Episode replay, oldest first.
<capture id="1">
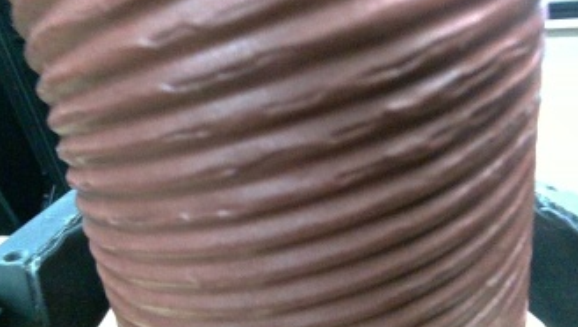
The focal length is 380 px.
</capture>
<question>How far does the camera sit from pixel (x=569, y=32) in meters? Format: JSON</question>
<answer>{"result_m": 1.21}</answer>
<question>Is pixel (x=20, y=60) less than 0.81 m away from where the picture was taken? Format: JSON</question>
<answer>{"result": false}</answer>
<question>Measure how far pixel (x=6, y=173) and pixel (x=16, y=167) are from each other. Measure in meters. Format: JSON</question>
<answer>{"result_m": 0.04}</answer>
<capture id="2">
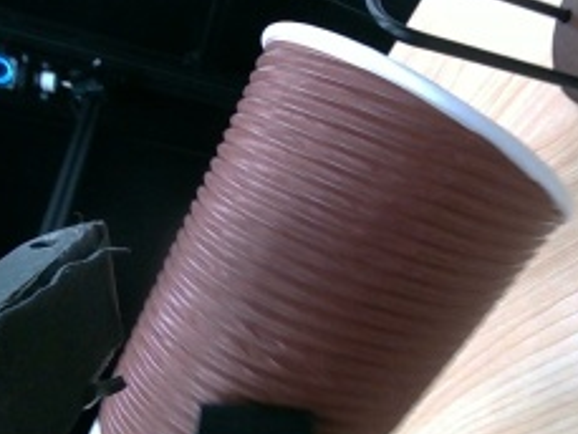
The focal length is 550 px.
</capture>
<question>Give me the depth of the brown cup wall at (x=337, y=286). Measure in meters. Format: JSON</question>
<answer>{"result_m": 0.09}</answer>
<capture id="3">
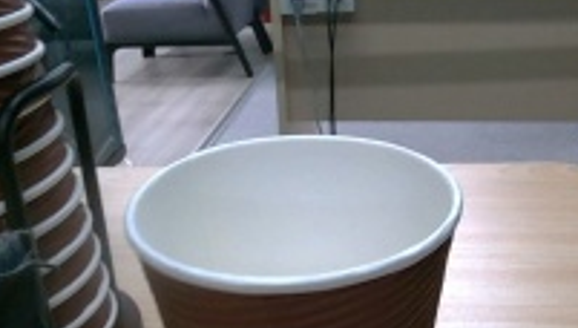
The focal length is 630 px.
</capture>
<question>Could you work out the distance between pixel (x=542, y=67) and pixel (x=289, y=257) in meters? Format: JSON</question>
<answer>{"result_m": 1.43}</answer>
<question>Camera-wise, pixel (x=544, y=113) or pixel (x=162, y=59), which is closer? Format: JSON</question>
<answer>{"result": "pixel (x=544, y=113)"}</answer>
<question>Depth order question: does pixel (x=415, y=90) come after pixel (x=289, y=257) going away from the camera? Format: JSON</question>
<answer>{"result": true}</answer>
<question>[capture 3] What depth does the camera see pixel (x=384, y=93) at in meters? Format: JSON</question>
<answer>{"result_m": 1.55}</answer>
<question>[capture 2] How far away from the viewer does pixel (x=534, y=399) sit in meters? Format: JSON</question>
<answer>{"result_m": 0.27}</answer>
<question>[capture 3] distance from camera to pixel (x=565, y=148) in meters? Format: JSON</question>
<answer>{"result_m": 2.23}</answer>
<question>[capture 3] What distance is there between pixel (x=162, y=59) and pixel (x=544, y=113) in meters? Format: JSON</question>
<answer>{"result_m": 2.76}</answer>
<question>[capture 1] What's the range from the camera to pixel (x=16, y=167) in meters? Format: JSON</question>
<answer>{"result_m": 1.22}</answer>
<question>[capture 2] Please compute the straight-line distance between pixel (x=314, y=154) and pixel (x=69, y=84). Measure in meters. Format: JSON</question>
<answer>{"result_m": 1.40}</answer>
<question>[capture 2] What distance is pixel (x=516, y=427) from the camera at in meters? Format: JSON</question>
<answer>{"result_m": 0.28}</answer>
